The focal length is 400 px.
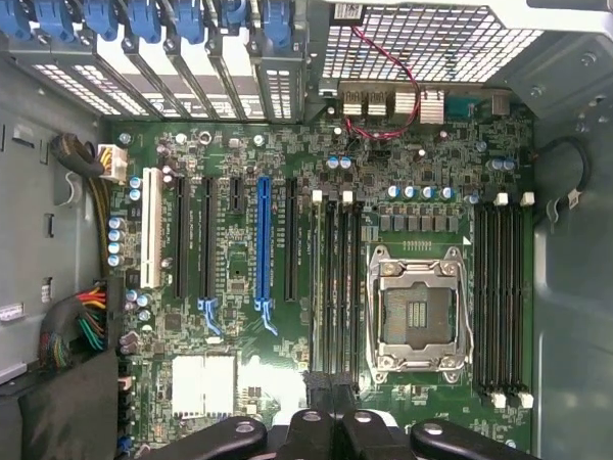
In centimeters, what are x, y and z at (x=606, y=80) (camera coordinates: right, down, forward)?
(15.3, -7.6, 20.3)

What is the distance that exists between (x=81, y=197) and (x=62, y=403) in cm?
13.2

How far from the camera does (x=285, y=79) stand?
22.2cm

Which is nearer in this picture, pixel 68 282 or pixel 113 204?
pixel 68 282

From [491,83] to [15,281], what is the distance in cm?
31.6

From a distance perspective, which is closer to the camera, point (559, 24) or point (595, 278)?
point (559, 24)

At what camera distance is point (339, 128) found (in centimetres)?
29.5

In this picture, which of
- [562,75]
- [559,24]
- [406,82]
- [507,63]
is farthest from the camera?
[406,82]

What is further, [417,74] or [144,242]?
[144,242]

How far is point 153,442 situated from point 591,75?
36.5 centimetres

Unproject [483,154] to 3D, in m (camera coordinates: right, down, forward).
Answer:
(0.137, -0.058, 0.310)

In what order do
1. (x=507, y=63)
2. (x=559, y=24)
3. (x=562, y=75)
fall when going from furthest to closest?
(x=507, y=63) → (x=562, y=75) → (x=559, y=24)

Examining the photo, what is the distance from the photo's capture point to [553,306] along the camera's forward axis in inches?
11.31

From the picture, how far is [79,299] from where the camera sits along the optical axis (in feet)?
0.824

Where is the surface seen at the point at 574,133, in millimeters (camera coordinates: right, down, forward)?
(179, -64, 265)

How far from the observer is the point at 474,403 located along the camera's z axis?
30.3 cm

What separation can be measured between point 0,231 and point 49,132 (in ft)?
0.229

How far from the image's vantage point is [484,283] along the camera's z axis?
0.305 meters

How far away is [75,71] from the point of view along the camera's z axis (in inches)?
8.51

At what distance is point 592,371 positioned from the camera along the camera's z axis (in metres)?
0.247

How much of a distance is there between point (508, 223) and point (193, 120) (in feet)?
0.824

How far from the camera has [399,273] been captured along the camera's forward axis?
300 mm

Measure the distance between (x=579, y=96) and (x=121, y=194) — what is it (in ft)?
1.006
